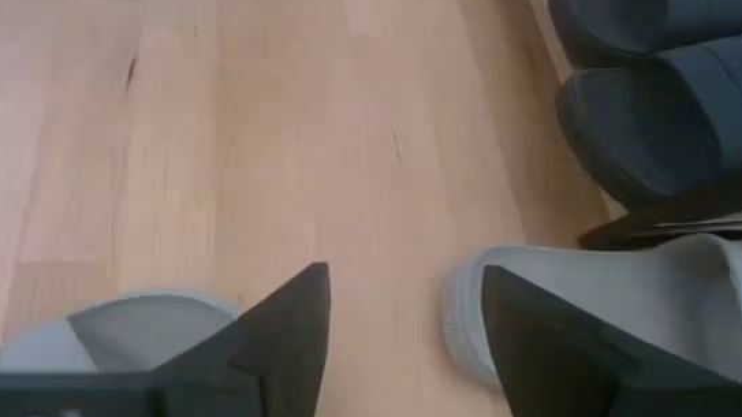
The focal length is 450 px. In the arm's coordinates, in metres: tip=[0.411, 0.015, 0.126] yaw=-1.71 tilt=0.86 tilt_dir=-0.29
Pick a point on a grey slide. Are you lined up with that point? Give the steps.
Grey slide: pixel (698, 294)
Going straight down, the gripper lands at: (344, 372)
Gap right in the image ≈ 0.192 m
Gap up in the image ≈ 0.040 m
Image right, in the arm's axes = (cos(yaw), sin(yaw)) = (cos(-1.71), sin(-1.71)) = (-0.139, -0.990)
Image up, in the arm's axes = (-sin(yaw), cos(yaw)) = (0.990, -0.139)
Move = gap right × image right + gap up × image up = 0.192 × (-0.139, -0.990) + 0.040 × (0.990, -0.139) = (0.013, -0.196) m
Target = tip + move = (0.411, 0.015) + (0.013, -0.196) = (0.424, -0.181) m
Length of the move = √(0.013² + (-0.196)²) = 0.196 m
Lined up (within 0.02 m)? 0.196 ≥ 0.02, so no
